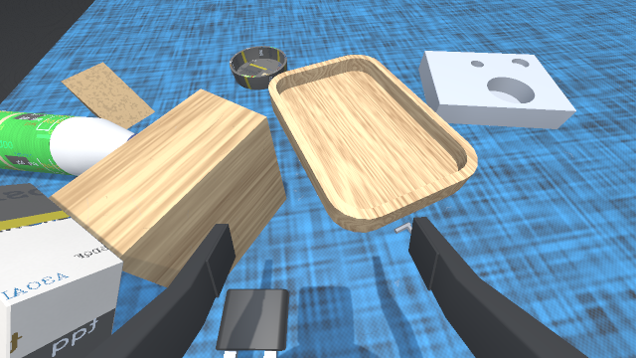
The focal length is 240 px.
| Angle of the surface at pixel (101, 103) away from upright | 57° |
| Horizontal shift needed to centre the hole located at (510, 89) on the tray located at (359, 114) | 15.6 cm |
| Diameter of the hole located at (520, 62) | 1.7 cm |
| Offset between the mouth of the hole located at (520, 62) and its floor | 0.5 cm |
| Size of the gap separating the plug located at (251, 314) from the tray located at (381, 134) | 5.9 cm |
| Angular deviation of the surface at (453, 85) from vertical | 90° |
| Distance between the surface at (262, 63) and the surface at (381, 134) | 18.6 cm |
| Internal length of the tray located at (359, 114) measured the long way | 17.4 cm |
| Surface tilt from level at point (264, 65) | 0° |
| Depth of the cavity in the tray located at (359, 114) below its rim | 1.6 cm |
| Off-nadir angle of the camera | 35° |
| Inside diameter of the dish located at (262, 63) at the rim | 6.3 cm |
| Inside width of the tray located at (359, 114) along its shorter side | 11.3 cm |
